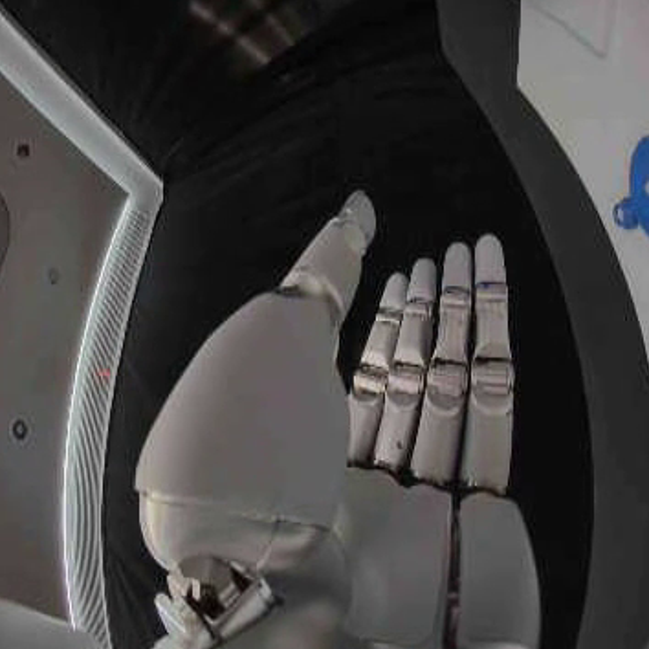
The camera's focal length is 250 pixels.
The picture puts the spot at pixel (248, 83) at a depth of 103 centimeters.
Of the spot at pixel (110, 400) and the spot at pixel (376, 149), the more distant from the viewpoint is the spot at pixel (110, 400).
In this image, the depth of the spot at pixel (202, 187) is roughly 119 centimeters.
